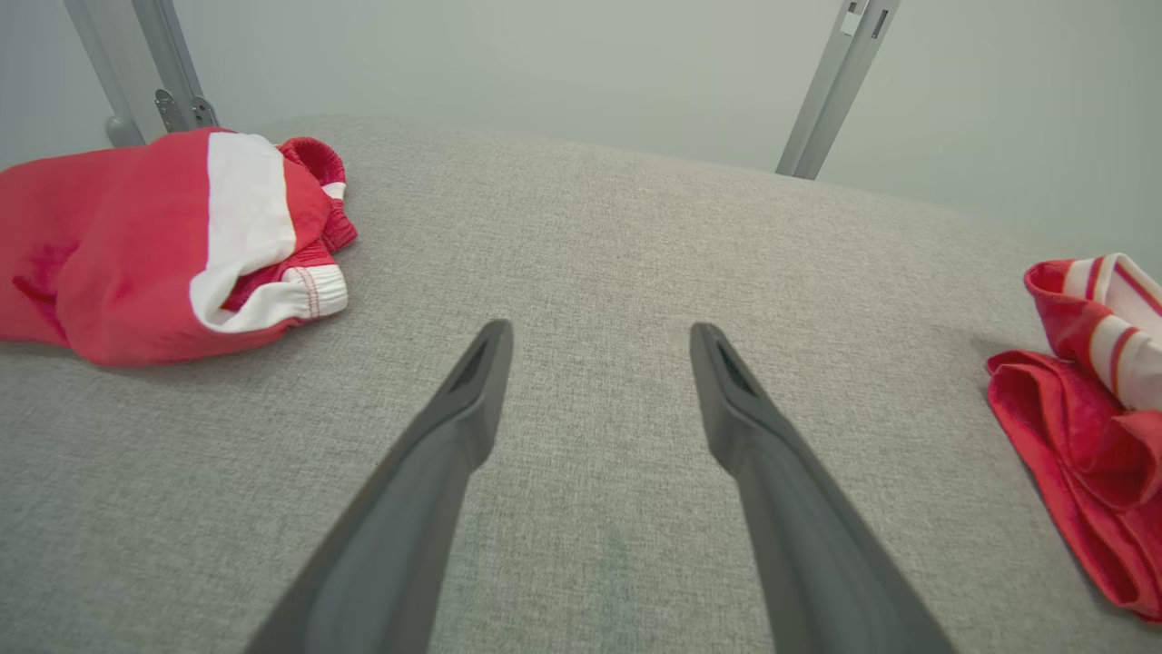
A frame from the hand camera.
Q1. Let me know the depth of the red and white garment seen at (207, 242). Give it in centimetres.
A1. About 19.5 cm.

